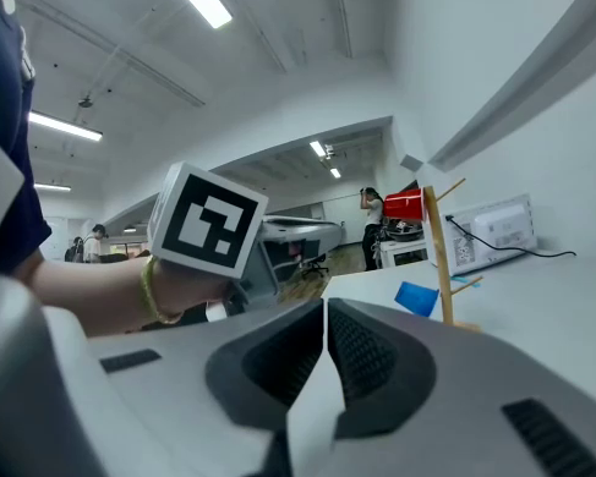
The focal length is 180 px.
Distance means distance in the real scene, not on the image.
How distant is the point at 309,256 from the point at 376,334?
11.5cm

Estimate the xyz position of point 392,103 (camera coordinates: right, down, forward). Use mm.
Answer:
(1072, -1555, 1592)

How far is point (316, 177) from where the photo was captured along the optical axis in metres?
5.429

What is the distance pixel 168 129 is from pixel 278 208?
12.405 ft

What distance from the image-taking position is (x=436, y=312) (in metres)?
0.426

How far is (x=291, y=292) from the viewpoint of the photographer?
3368 mm

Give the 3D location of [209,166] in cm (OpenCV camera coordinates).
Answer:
(-132.9, -100.7, 249.4)

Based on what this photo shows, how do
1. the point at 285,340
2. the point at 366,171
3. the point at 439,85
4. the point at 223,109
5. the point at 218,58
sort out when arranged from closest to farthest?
1. the point at 285,340
2. the point at 439,85
3. the point at 218,58
4. the point at 223,109
5. the point at 366,171

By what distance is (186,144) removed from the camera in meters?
2.639

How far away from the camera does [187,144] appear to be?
263.1cm

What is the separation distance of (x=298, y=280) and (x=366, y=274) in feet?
10.492

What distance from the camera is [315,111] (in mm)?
1903

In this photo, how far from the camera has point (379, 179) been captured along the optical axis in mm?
4703

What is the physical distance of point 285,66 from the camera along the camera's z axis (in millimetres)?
1886

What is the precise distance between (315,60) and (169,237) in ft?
9.782

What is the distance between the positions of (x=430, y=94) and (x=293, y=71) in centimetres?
193.3

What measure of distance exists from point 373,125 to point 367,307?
7.887 ft

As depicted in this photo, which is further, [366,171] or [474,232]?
[366,171]

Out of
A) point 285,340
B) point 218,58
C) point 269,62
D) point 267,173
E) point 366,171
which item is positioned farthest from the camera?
point 267,173

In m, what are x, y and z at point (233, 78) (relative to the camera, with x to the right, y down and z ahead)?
(-1.103, -2.386, 2.158)

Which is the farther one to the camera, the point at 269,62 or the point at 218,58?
the point at 269,62

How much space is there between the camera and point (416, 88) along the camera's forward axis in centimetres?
111.8

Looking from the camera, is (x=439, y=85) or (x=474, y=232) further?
(x=439, y=85)
